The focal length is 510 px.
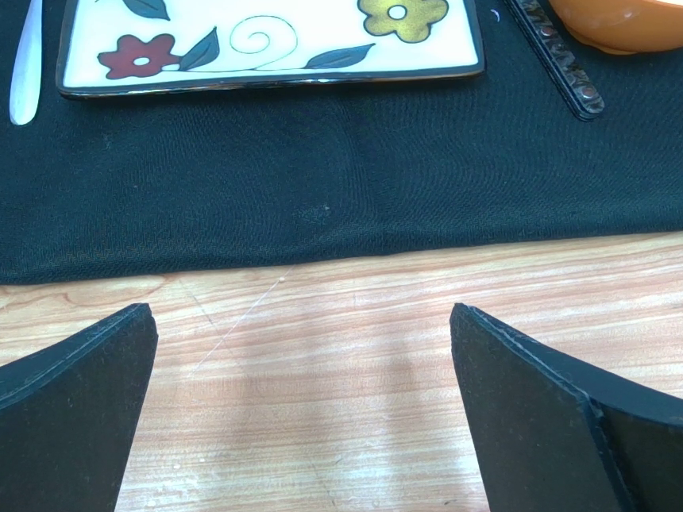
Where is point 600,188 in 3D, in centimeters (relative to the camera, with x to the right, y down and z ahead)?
(11.8, -3.1, 24.3)

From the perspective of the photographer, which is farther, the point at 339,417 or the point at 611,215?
the point at 611,215

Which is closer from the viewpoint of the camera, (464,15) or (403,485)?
(403,485)

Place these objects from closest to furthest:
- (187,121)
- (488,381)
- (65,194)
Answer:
(488,381)
(65,194)
(187,121)

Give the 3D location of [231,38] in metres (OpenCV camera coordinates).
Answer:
(-0.059, -0.115, 0.268)

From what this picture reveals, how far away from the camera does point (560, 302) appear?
0.23 m

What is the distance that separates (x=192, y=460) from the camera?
0.19 metres

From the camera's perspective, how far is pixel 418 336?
0.22 m

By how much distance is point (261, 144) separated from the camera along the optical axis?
243mm

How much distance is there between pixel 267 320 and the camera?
21.8 cm

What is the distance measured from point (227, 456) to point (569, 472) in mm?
141

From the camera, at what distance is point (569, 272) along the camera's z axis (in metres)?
0.24

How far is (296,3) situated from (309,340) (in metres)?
0.19

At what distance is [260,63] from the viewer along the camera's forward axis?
10.16 inches

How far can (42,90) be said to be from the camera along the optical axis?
0.25 metres

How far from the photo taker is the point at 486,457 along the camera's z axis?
0.402ft

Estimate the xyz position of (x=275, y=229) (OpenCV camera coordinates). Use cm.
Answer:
(-2.9, -1.2, 22.3)

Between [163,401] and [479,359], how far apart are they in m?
0.13

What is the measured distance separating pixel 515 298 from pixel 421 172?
70 mm

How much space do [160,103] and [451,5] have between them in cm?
16.0

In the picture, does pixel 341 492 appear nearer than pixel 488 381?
No

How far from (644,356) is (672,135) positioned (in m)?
0.11

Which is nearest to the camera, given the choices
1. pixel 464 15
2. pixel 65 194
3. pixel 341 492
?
pixel 341 492
